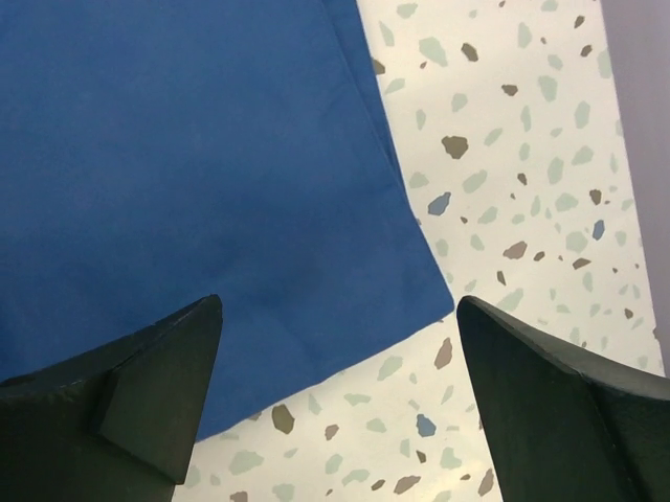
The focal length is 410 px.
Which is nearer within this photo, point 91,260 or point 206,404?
point 91,260

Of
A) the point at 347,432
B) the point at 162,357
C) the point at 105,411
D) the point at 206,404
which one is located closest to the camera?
the point at 105,411

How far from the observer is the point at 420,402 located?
28.2cm

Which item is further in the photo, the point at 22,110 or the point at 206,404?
the point at 206,404

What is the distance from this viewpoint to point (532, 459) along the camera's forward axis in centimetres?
9.3

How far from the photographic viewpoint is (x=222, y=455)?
240mm

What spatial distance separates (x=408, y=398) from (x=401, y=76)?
0.206m

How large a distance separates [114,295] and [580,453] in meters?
0.198

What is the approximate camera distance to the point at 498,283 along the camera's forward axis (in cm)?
28.8

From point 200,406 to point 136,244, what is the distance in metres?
0.108

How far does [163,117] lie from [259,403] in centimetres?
15.7

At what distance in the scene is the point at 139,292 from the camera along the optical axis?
201 mm

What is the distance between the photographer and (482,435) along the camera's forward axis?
12.02 inches

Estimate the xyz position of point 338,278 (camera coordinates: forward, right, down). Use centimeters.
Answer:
(22.8, -0.3, 1.2)

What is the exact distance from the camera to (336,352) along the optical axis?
0.232 meters

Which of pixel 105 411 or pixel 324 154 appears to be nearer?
pixel 105 411

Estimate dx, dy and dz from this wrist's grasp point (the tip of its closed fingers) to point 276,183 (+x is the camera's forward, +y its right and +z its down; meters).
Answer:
(0.070, -0.034, -0.057)

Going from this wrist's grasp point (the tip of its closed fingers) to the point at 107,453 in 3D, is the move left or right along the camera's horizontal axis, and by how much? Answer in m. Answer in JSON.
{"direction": "left", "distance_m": 0.044}

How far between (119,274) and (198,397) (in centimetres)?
10.4

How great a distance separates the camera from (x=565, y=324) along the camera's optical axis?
0.316m

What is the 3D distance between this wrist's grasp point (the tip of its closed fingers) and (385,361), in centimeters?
13.2

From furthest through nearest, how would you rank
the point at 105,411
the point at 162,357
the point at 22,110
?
the point at 22,110, the point at 162,357, the point at 105,411

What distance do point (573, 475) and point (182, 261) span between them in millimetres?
187

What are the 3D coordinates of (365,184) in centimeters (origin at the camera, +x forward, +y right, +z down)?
(22.4, 1.2, -4.0)

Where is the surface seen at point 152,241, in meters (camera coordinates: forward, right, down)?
(0.205, -0.096, -0.008)

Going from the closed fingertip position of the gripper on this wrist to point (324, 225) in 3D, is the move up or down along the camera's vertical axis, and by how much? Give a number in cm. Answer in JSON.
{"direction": "up", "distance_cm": 3.5}

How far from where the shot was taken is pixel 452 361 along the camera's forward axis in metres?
0.286
